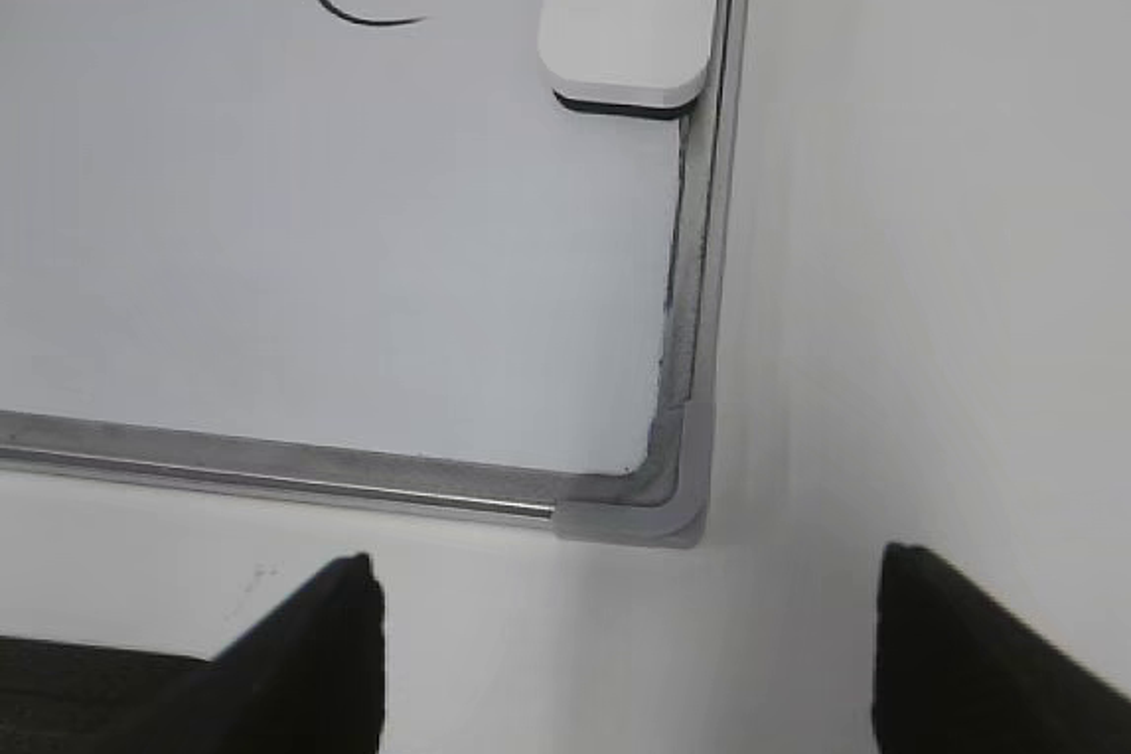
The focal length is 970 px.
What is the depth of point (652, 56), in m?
0.336
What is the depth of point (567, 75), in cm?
33.6
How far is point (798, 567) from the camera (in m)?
0.307
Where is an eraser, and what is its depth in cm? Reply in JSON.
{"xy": [626, 36], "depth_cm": 33.8}
